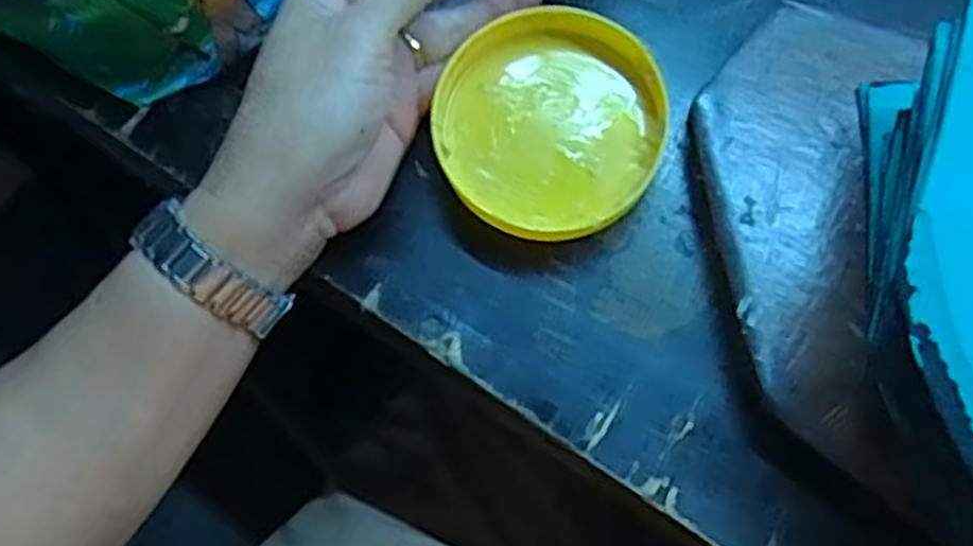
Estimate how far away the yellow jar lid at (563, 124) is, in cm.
34.3
